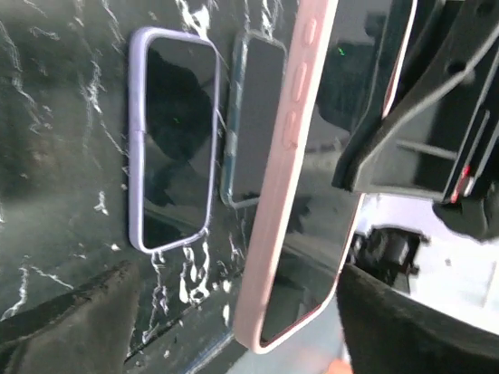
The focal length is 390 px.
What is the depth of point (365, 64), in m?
0.147
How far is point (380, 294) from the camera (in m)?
0.104
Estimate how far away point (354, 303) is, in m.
0.119
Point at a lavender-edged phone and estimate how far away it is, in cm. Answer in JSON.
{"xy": [173, 62], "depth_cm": 25.8}
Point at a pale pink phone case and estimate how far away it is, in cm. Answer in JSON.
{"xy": [314, 22], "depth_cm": 11.2}
